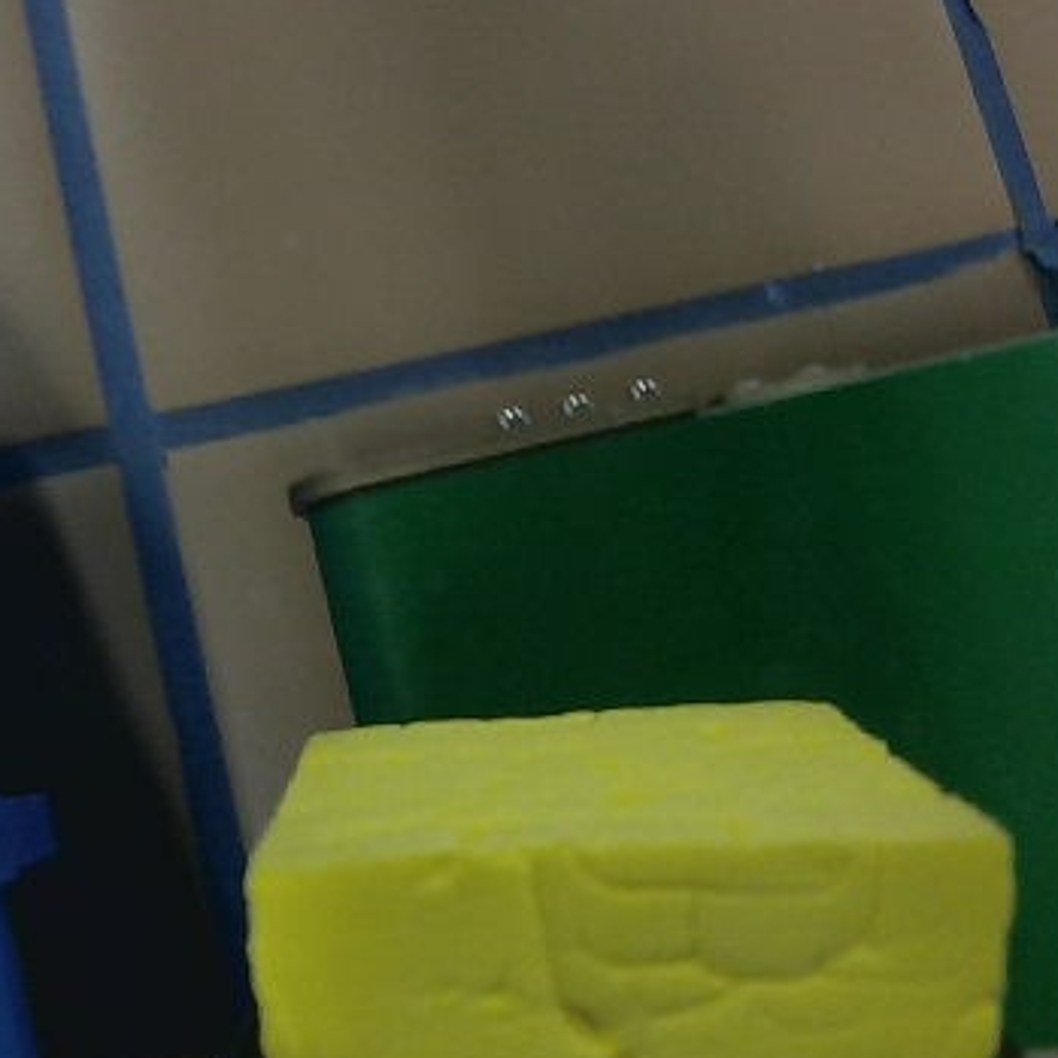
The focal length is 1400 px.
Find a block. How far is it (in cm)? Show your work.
Location: (589, 956)
Edge pixels: (253, 951), (1004, 951)
Size in pixels = 1004 − 253 = 751 px
Real size ≈ 5.8 cm
Distance from the camera = focal length × real size ÷ size in pixels = 1400 × 5.8 ÷ 751 = 10.8 cm
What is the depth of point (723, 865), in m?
0.107
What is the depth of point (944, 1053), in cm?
10.9
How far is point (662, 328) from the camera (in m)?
0.356
